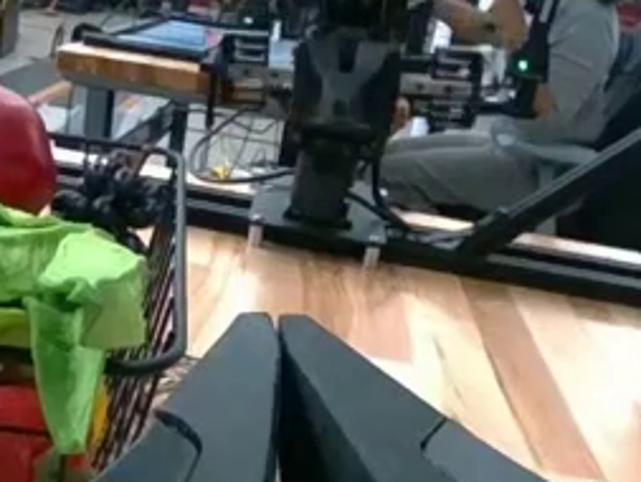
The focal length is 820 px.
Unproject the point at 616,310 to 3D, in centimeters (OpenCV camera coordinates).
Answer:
(26.2, 6.2, 77.7)

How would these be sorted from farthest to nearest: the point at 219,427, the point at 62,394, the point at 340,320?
the point at 340,320, the point at 62,394, the point at 219,427

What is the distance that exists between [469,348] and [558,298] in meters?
0.177

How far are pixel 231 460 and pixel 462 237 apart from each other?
739mm

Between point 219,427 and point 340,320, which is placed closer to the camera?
point 219,427

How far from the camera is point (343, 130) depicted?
27.96 inches

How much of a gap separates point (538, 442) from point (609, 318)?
0.262 meters

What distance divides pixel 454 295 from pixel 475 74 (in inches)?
8.07

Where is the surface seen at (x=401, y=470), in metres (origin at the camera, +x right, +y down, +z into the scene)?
(0.006, 0.018, 0.067)

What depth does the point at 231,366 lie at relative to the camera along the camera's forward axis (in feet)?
0.284

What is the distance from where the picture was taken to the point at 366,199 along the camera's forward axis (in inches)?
33.57

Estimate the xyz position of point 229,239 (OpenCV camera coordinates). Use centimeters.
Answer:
(-8.6, -0.2, 75.3)

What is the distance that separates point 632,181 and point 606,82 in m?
0.978

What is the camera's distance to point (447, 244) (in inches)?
30.78

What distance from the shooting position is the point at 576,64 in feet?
5.852

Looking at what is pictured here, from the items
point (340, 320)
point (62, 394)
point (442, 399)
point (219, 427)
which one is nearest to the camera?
point (219, 427)

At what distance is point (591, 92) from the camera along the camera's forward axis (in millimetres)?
1788

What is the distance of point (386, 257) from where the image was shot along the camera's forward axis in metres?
0.775

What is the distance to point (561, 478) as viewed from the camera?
1.614 feet

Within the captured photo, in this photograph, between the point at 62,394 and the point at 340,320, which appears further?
the point at 340,320

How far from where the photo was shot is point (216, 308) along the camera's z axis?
2.002 feet

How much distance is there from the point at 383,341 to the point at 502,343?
0.101 metres
